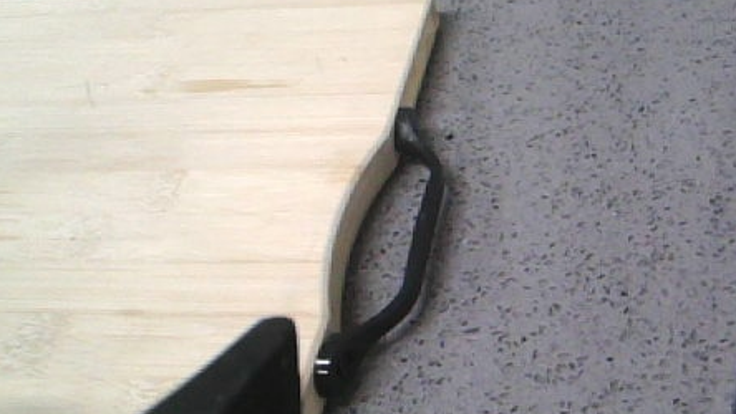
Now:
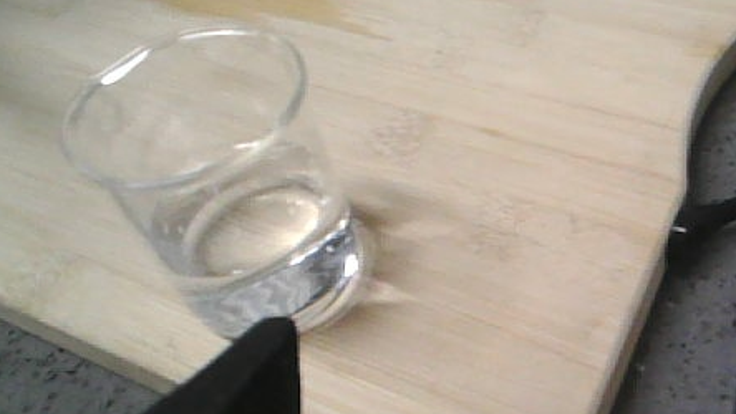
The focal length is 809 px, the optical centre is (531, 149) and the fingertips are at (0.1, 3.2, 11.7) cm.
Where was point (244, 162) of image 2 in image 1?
out of view
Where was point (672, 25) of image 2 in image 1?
[312, 156]
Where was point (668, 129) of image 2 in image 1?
[310, 263]
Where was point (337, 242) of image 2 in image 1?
out of view
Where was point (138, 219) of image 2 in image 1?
out of view
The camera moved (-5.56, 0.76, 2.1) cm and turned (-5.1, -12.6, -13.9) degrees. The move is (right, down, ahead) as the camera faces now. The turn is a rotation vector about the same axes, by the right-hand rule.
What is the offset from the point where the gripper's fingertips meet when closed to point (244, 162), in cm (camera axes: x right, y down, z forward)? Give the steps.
Match in image 1: out of view, so can't triangulate
Depth ≈ 17.7 cm
Right of the camera = (x - centre x) · depth / focal length = (244 - 531) · 17.7 / 809 = -6.3 cm
Down from the camera = (y - centre y) · depth / focal length = (162 - 149) · 17.7 / 809 = 0.3 cm
From the fingertips = (right, down, depth) - fingertips = (-6.3, 0.3, 17.7) - (0.1, 3.2, 11.7) = (-6.4, -2.9, 6.0) cm
Between the fingers? no
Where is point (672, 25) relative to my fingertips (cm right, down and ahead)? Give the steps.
Match in image 1: (312, 156)
Lens distortion: small
Corrected for the turn = (312, 156) rotated by (5.1, 12.6, 13.9) degrees = (506, 55)
Shift in x = 506 - 672 = -166 px
Pixels from centre = 506 - 531 = -25 px
Depth = (focal length · move right - pixels from centre · move ahead) / shift = (809 · (-5.56) - (-25) · 2.1) / (-166) = (-4498.04 - (-52.5)) / (-166) = -4445.54 / (-166) = 26.8 cm
Right of the camera = (x - centre x) · depth / focal length = (672 - 531) · 26.8 / 809 = 4.7 cm
Down from the camera = (y - centre y) · depth / focal length = (25 - 149) · 26.8 / 809 = -4.1 cm
From the fingertips = (right, down, depth) - fingertips = (4.7, -4.1, 26.8) - (0.1, 3.2, 11.7) = (4.6, -7.3, 15.1) cm
Between the fingers? no
